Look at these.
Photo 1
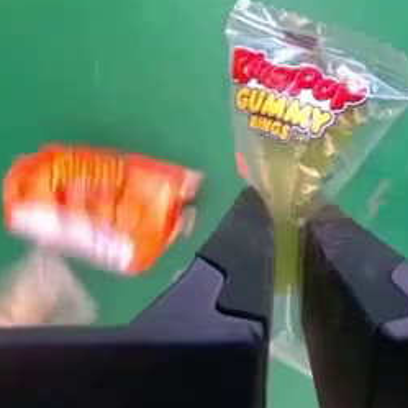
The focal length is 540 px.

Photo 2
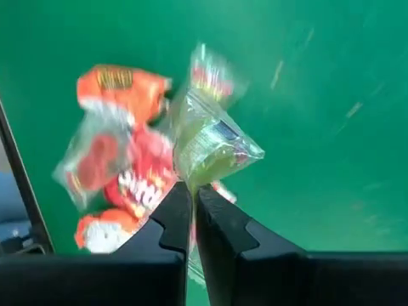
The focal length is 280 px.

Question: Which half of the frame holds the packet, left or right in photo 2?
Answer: Left.

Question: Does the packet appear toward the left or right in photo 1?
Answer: Right.

